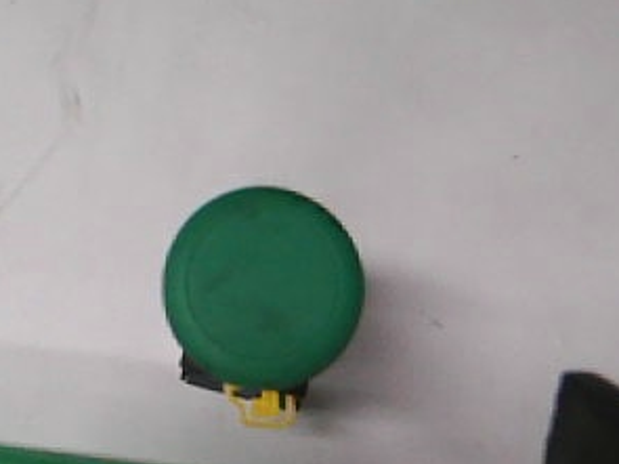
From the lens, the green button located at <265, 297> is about 7.3 in away.
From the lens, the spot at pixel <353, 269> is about 7.4 in away.
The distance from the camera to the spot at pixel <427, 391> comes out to 10.1 in.
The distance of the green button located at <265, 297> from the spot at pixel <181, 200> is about 3.3 in.
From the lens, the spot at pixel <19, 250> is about 10.1 in away.
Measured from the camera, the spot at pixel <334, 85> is 10.8 in away.
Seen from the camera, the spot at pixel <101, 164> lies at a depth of 10.4 in.
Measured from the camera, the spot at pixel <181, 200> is 10.4 in away.
